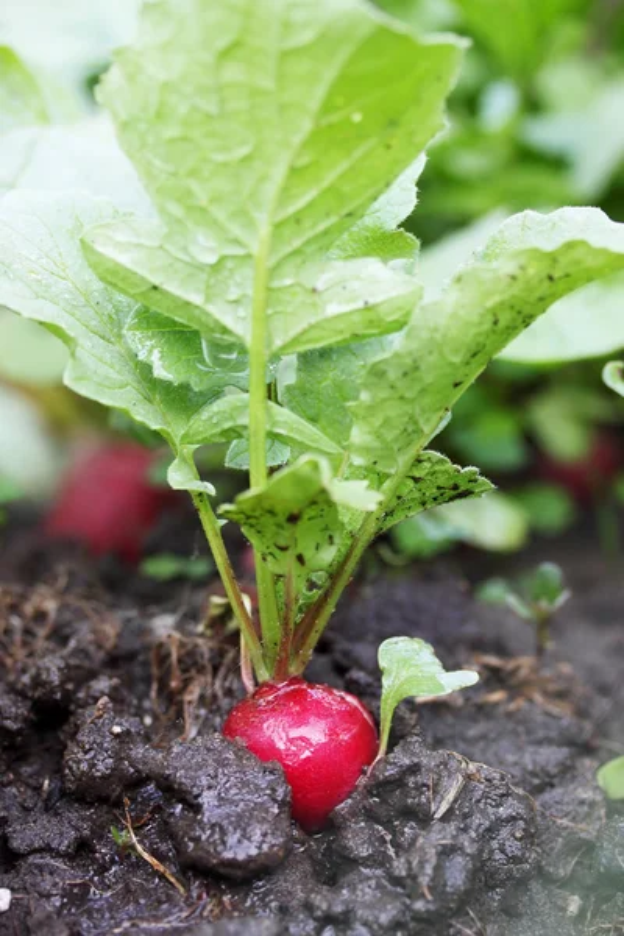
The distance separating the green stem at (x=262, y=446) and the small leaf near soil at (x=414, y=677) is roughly 5.4cm.
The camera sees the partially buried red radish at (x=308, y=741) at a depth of 27.8cm.
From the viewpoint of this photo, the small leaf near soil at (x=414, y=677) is 27.8cm away.
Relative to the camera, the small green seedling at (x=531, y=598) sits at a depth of 37.1cm.
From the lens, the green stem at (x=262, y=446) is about 27.0cm away.
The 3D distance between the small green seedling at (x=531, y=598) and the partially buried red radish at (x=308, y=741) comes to 11.1cm.
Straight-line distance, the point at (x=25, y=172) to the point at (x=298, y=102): 12.2cm.
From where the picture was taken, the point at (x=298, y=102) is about 24.8cm away.
